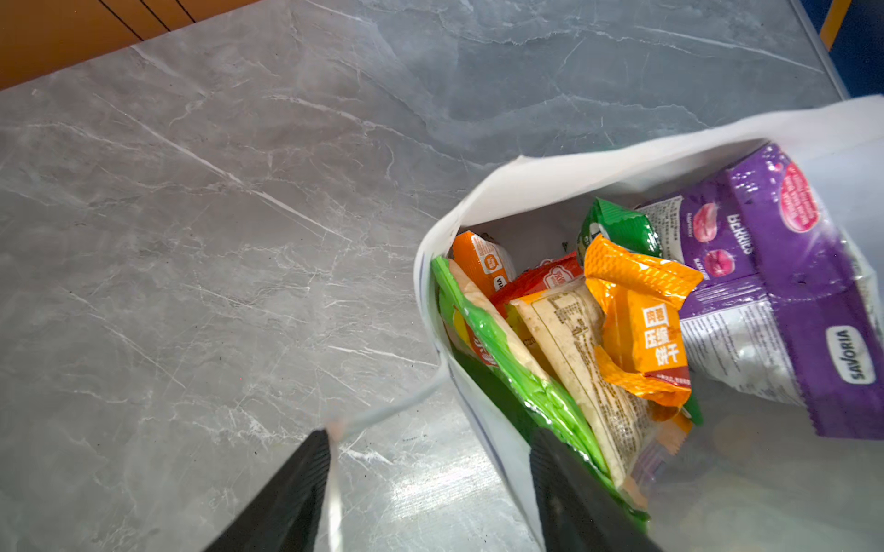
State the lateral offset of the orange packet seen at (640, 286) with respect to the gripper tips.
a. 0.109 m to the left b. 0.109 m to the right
b.
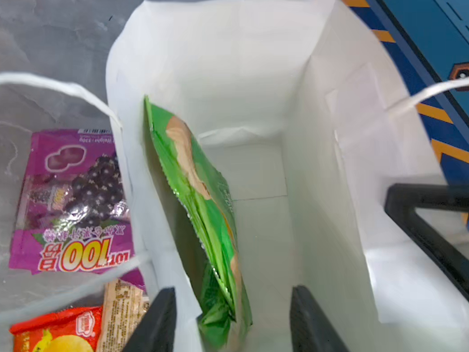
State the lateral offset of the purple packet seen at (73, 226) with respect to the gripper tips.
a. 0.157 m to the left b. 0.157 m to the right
a.
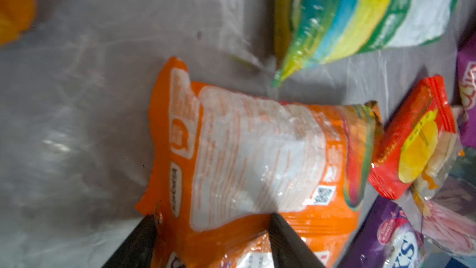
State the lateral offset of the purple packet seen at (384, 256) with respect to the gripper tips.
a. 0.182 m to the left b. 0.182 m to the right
b.
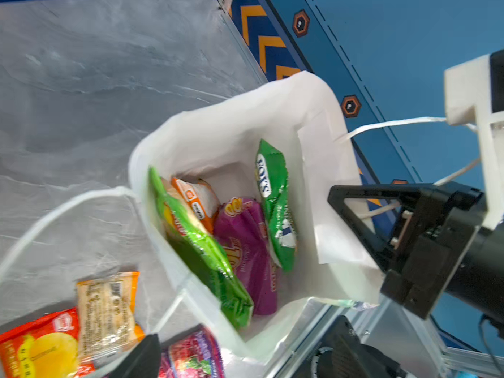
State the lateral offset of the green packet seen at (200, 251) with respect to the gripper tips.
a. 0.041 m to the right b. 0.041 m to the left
b.
